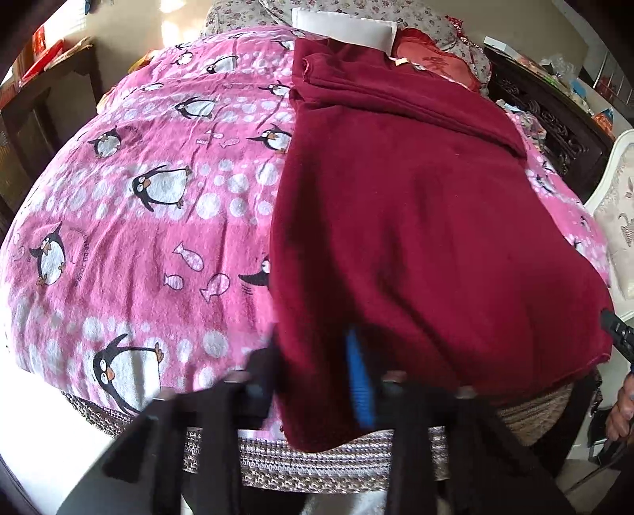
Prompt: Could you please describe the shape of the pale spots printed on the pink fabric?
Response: The spots are roughly round.

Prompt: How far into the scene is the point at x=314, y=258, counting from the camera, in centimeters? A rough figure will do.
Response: 14cm

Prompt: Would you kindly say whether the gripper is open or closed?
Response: It is open.

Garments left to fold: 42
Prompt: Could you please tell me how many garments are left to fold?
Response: 42 garments

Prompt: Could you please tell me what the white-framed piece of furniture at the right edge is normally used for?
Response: It looks like a chair, which is normally used for sitting on.

